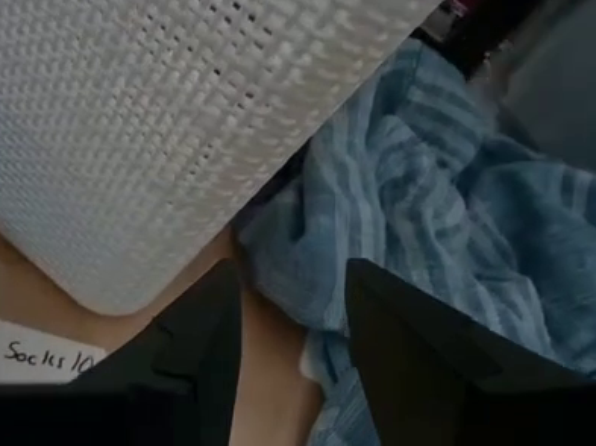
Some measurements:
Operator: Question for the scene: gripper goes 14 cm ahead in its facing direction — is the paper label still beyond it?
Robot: No.
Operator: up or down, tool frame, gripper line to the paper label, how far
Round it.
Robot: Down: 6 cm.
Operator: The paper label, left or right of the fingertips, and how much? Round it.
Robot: Left: 9 cm.
